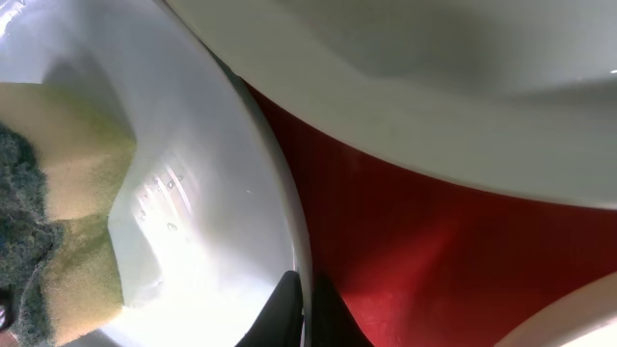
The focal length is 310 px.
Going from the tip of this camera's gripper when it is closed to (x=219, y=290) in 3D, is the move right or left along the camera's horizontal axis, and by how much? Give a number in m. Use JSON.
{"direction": "left", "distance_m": 0.031}

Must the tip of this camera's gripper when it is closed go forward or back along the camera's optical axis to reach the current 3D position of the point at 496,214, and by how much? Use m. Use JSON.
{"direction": "back", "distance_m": 0.023}

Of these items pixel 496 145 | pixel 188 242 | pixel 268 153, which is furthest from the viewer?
pixel 188 242

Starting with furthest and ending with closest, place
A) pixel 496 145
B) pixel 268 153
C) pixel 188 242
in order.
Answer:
pixel 188 242, pixel 268 153, pixel 496 145

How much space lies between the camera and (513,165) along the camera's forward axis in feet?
0.203

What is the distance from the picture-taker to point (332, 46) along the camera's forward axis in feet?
0.238

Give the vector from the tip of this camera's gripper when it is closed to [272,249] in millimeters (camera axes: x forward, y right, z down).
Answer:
(3, -10, -11)

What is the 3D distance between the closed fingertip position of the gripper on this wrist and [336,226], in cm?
2.2

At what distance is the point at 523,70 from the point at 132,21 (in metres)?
0.102

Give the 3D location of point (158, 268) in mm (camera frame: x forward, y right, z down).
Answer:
(123, -58, 38)

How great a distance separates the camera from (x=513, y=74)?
0.062 meters

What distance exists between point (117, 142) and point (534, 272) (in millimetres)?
125

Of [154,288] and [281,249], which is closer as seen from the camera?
[281,249]

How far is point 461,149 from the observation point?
65 mm

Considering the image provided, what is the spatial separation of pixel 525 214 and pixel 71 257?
0.147 m

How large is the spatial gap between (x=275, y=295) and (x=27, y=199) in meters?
0.080

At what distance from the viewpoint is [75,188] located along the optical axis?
10.0 centimetres

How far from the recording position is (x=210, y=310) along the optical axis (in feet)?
0.391

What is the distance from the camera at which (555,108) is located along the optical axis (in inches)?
2.38

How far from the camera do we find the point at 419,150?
0.066 metres

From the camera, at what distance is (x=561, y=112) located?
0.197ft

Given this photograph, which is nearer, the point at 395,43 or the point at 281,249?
the point at 395,43

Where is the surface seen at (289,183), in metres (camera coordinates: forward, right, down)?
(0.088, -0.005, 0.003)

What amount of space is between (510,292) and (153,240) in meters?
0.116

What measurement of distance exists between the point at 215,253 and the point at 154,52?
0.067 metres

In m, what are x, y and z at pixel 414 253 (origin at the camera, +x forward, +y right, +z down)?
(0.083, 0.029, 0.021)
